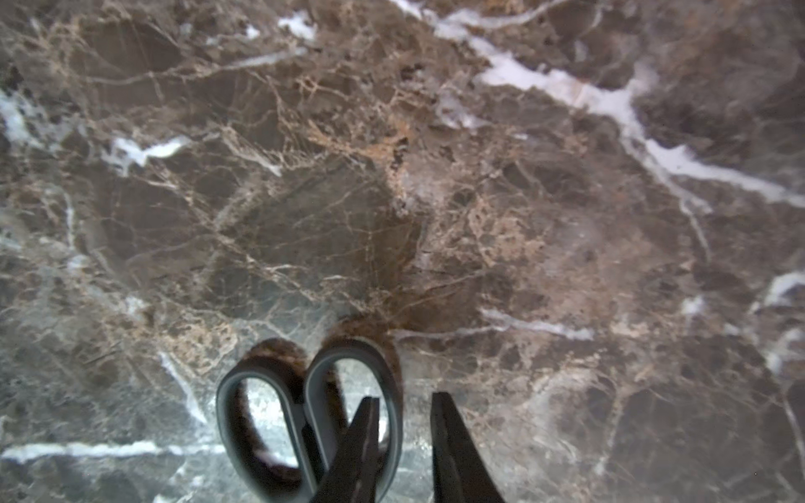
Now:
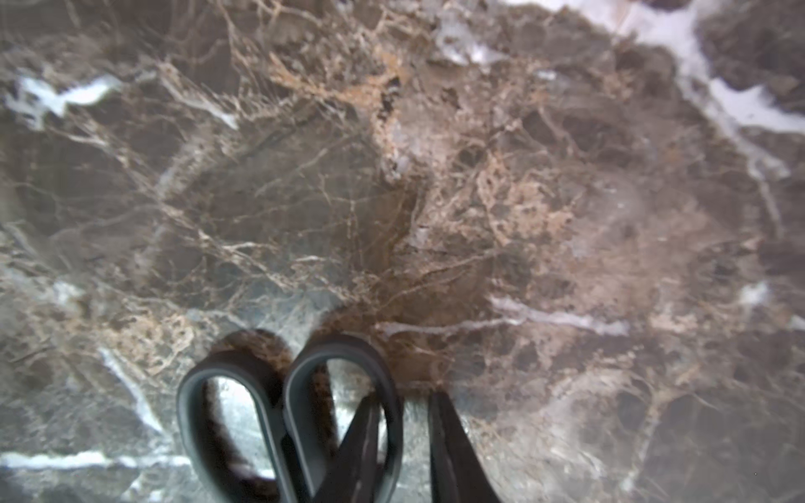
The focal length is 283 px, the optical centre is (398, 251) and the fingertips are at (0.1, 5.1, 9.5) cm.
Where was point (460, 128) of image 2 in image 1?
[454, 175]
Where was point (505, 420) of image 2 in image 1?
[495, 412]
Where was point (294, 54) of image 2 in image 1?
[327, 121]
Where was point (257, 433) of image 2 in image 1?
[283, 425]
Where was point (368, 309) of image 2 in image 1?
[381, 319]
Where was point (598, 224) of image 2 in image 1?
[565, 250]
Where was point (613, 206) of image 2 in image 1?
[576, 235]
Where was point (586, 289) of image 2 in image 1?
[557, 302]
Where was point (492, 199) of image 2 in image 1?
[481, 230]
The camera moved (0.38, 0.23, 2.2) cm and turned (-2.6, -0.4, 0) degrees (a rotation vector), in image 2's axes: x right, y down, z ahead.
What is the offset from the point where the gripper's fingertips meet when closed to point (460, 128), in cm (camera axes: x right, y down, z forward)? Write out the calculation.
In image 1: (454, 175)
Lens distortion: small
With the camera's turn undone = (454, 175) rotated by (2.6, 0.4, 0) degrees = (457, 161)
Disparity in y = 161 − 128 = 33 px
Pixels from centre = 161 − 251 = -90 px
Depth = (focal length × move down − pixels from centre × move ahead) / disparity = (283 × 0.23 − (-90) × 2.2) / 33 = (65.09 − (-198)) / 33 = 263.09 / 33 = 8.0 cm
Right of the camera ≈ 1.7 cm
Down from the camera ≈ -3.3 cm
Offset = (right, down, depth) − fingertips = (1.7, -3.3, 8.0) − (0.1, 5.1, 9.5) = (1.6, -8.4, -1.5) cm
Between the fingers? no
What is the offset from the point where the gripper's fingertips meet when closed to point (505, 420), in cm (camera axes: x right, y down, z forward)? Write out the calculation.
In image 1: (495, 412)
Lens distortion: small
With the camera's turn undone = (495, 412) rotated by (2.6, 0.4, 0) degrees = (495, 396)
Disparity in y = 396 − 420 = -24 px
Pixels from centre = 396 − 251 = 145 px
Depth = (focal length × move down − pixels from centre × move ahead) / disparity = (283 × 0.23 − 145 × 2.2) / (-24) = (65.09 − 319) / (-24) = -253.91 / (-24) = 10.6 cm
Right of the camera ≈ 4.0 cm
Down from the camera ≈ 5.9 cm
Offset = (right, down, depth) − fingertips = (4.0, 5.9, 10.6) − (0.1, 5.1, 9.5) = (3.9, 0.8, 1.1) cm
Between the fingers? maybe
